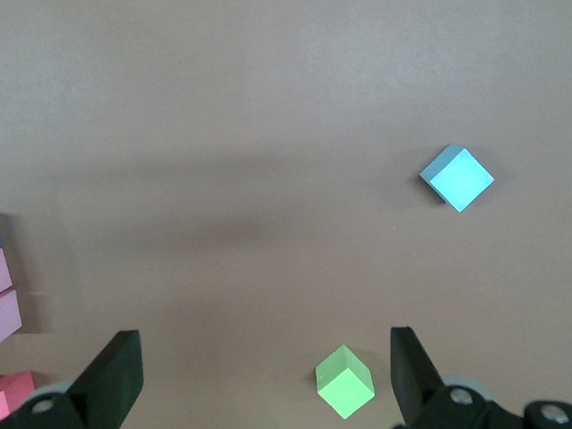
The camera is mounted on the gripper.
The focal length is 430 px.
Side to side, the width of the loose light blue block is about 74 millimetres.
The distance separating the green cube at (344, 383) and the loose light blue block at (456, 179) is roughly 325 millimetres.
